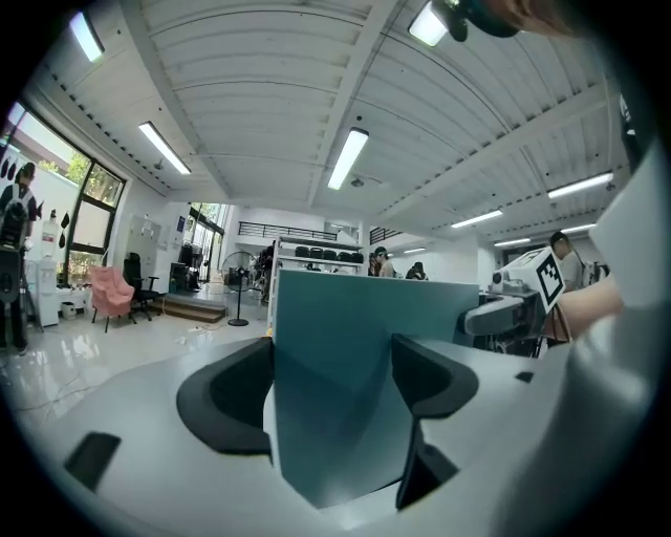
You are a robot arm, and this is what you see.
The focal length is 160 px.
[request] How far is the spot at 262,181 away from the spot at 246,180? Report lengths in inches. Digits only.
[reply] 13.3
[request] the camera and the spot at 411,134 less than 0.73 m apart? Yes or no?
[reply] No.
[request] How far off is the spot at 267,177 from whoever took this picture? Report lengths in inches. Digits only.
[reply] 107.0
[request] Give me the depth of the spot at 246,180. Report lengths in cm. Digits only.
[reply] 279.2
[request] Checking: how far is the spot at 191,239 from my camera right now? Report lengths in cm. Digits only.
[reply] 426.0
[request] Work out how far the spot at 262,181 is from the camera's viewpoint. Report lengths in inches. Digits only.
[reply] 112.5
